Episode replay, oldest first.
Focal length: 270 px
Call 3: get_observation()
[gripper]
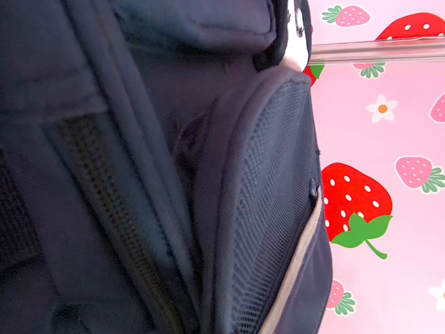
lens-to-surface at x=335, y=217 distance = 65.0 cm
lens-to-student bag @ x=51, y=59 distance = 5.6 cm
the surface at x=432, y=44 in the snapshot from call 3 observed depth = 60.8 cm
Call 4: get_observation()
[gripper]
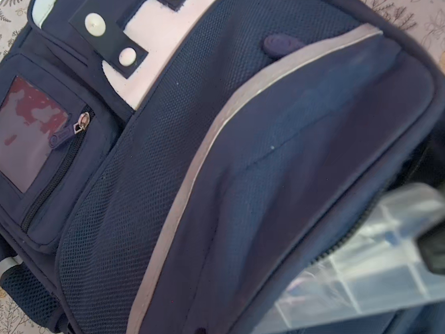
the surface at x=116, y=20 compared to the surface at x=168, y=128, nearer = the surface at x=168, y=128
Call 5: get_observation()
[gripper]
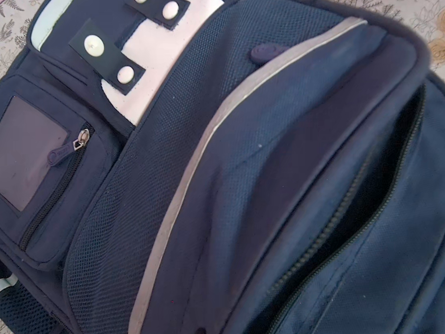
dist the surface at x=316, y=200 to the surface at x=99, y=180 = 16.9 cm
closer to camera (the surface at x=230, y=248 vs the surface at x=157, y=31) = the surface at x=230, y=248
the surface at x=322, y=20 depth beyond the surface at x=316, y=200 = 5.6 cm
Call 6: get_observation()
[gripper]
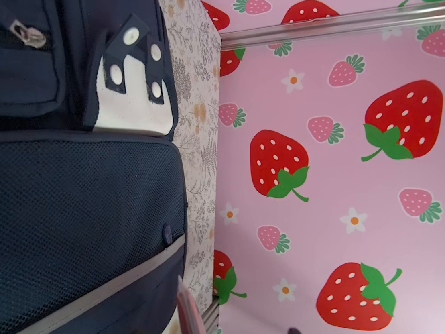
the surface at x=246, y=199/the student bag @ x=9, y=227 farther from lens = the surface at x=246, y=199
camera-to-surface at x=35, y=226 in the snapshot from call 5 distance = 21.5 cm
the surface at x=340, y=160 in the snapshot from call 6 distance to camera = 72.7 cm
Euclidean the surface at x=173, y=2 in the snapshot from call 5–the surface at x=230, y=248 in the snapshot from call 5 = 20.8 cm
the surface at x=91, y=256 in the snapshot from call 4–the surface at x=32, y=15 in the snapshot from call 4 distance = 20.9 cm
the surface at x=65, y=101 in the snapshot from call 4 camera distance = 21.3 cm
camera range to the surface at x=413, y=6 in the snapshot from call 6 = 68.7 cm
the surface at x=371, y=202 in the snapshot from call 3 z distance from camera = 62.2 cm
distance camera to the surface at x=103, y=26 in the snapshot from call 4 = 21.0 cm
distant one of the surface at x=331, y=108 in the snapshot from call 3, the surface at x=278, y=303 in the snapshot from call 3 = the surface at x=331, y=108 in the snapshot from call 3
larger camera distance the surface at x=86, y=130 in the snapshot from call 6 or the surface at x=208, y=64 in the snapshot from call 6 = the surface at x=208, y=64 in the snapshot from call 6
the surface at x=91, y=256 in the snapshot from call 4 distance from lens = 15.7 cm
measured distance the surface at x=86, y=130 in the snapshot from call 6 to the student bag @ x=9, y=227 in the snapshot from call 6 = 7.9 cm
